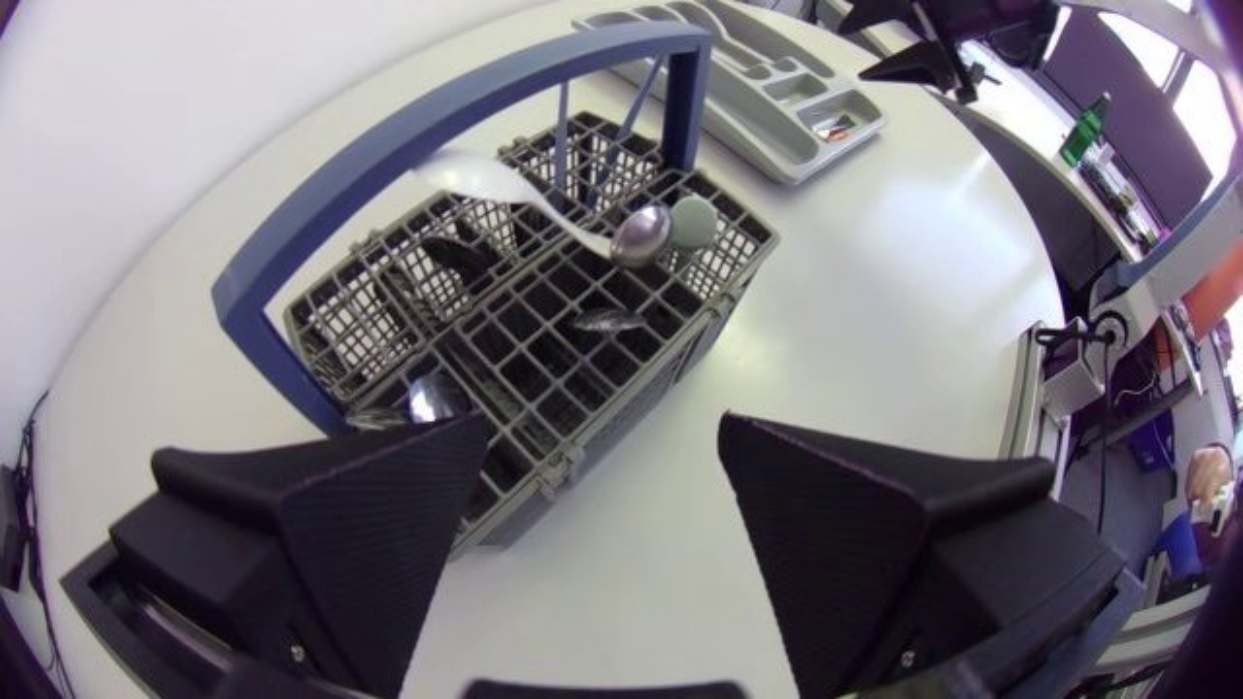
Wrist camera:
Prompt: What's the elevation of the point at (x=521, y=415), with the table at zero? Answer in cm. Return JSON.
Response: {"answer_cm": 12.0}

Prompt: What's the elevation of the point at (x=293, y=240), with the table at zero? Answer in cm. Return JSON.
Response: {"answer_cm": 21.1}

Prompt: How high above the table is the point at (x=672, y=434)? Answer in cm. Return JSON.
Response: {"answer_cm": 0.0}

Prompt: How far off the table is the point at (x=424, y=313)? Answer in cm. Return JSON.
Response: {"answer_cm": 11.4}

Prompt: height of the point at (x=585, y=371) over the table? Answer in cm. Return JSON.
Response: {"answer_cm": 11.7}

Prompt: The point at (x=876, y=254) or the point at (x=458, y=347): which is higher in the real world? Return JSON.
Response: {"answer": "point at (x=458, y=347)"}

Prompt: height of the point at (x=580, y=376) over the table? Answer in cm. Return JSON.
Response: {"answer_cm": 11.7}

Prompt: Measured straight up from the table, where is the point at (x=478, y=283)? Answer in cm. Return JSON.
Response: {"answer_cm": 12.1}

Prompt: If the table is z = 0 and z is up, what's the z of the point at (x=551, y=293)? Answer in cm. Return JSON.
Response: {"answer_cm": 11.9}

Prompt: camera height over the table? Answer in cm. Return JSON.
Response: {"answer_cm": 28.0}

